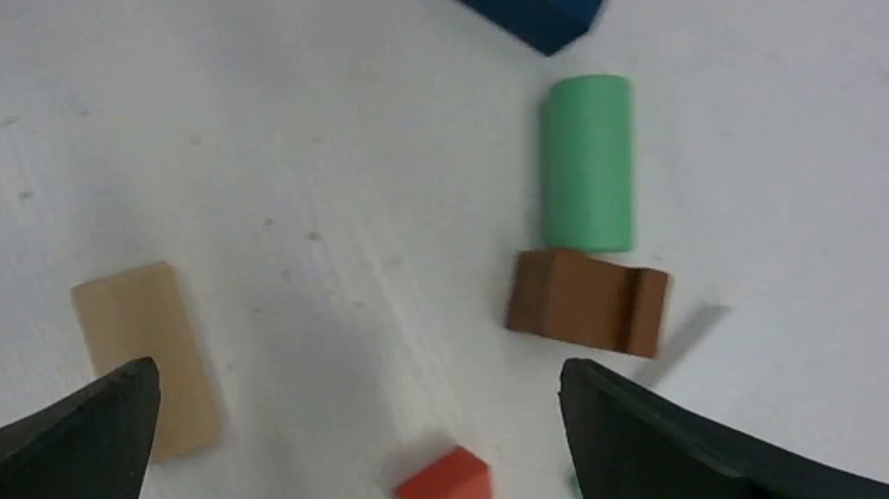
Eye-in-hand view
If the items were listed from top to bottom as they appear in the image, would the brown wooden block at (130, 313) come after the green cylinder at (587, 113)? yes
To nest the brown wooden block at (130, 313) onto the notched brown block at (571, 296), which horizontal direction must the brown wooden block at (130, 313) move as the camera sees it: left or right? right
If someone blew on the brown wooden block at (130, 313) from the side facing away from the middle of the photo, which way would it drift in the image, left or right? right
If this photo were mirrored side-to-side, on which side of centre would the green cylinder at (587, 113) be: left or right? left
